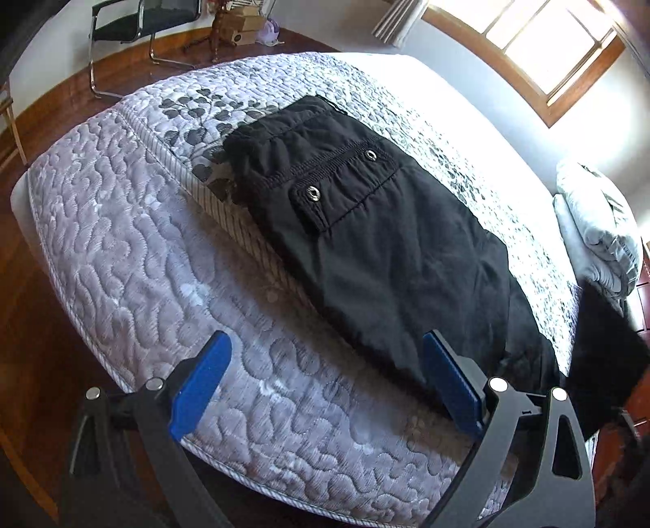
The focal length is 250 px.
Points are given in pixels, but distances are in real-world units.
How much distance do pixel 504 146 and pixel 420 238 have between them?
124.5cm

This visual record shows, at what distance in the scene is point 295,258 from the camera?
0.629 ft

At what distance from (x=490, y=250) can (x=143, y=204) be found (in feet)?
1.327

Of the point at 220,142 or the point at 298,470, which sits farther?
the point at 220,142

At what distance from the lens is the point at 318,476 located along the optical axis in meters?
0.151

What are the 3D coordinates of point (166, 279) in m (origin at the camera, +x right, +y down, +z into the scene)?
(-0.130, 0.010, 0.172)

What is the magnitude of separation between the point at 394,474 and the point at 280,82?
608 millimetres

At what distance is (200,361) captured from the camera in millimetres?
83

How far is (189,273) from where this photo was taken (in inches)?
7.20

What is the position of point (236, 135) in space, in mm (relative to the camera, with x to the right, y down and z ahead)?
(-89, -130, 211)

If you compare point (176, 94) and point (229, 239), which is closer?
point (229, 239)

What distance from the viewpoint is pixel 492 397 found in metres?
0.063

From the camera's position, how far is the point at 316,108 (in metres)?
0.253

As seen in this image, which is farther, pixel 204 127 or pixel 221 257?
pixel 204 127

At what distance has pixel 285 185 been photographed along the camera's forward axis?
19.9cm

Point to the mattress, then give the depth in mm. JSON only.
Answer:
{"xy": [134, 260], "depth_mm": 164}

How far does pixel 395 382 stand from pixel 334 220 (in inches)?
6.28

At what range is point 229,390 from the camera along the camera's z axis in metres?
0.160
